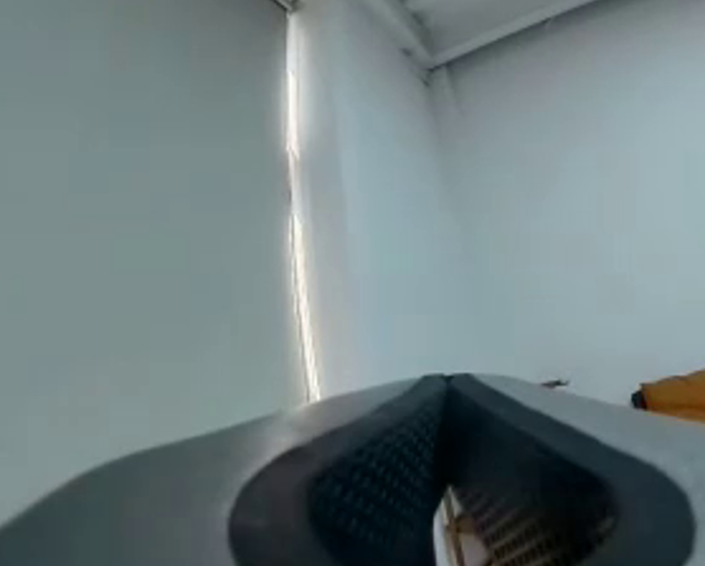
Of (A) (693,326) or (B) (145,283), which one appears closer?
(B) (145,283)

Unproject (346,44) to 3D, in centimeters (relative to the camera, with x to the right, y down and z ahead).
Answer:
(-6.3, -98.7, 142.1)

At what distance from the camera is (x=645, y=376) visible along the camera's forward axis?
149.4cm

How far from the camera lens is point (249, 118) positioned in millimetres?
1227

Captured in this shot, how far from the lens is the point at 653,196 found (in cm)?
146.3

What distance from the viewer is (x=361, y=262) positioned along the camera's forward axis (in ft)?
4.08

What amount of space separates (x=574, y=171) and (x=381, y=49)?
1.21m

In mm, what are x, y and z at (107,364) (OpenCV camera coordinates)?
(-509, 183, 787)

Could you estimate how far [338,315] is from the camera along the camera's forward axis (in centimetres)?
120.8

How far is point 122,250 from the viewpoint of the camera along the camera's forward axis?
0.85 metres

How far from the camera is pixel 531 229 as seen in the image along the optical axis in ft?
6.03

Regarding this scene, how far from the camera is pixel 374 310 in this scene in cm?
125.3

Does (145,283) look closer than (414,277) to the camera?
Yes

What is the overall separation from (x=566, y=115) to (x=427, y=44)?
38.77 inches

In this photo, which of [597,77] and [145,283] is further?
[597,77]

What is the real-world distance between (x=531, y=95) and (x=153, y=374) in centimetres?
215.6

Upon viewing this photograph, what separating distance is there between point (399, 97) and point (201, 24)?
3.374 ft

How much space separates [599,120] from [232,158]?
1791 millimetres

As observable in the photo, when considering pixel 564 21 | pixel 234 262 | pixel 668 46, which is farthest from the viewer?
pixel 564 21

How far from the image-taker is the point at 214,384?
0.98 m

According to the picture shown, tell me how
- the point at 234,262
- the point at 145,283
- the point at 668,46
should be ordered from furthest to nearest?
the point at 668,46
the point at 234,262
the point at 145,283

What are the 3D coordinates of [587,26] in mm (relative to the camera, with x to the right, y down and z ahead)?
(1333, -1464, 1615)

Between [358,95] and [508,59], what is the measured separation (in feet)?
3.88
